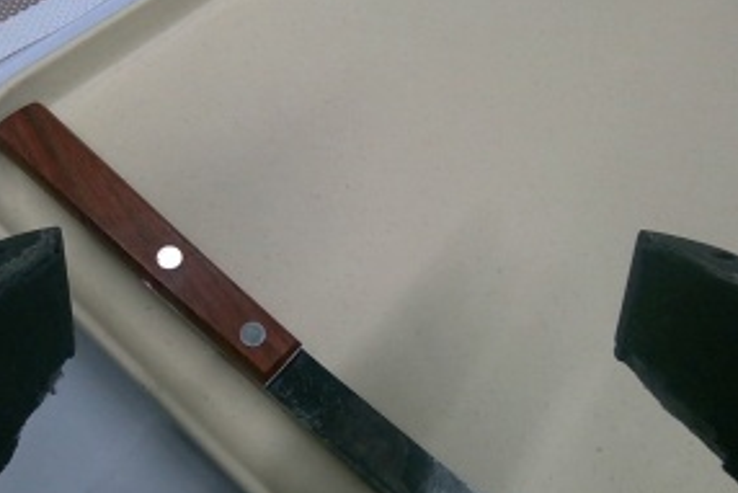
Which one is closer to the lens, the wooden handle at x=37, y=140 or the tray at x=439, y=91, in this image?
The wooden handle.
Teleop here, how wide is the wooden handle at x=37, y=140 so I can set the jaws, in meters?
~0.013 m.
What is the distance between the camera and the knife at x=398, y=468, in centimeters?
~12.3 cm.
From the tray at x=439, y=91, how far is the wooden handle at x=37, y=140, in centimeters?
~12.4 cm.
